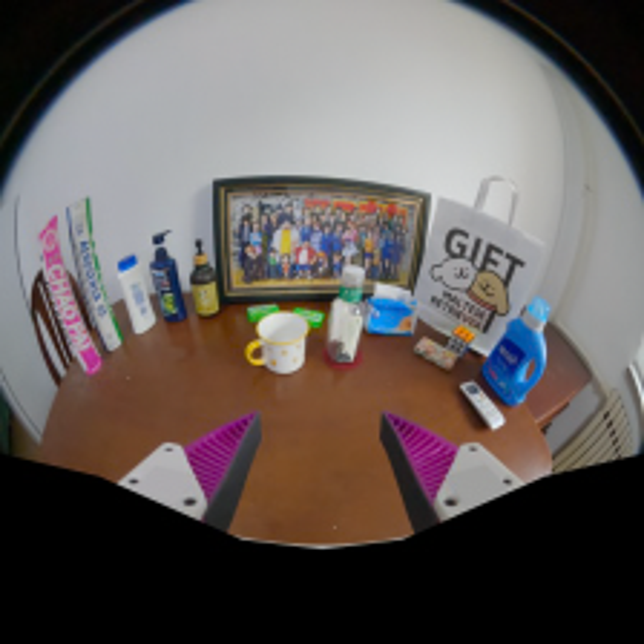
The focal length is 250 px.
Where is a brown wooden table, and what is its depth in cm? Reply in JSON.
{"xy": [317, 426], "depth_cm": 39.7}
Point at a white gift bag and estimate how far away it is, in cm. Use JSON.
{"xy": [478, 271], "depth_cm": 50.7}
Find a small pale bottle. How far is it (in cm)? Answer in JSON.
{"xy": [346, 326], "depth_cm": 46.0}
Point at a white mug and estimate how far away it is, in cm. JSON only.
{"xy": [280, 343], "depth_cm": 42.8}
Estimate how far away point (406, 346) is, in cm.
58.4
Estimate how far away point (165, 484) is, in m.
0.061
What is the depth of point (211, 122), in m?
0.449
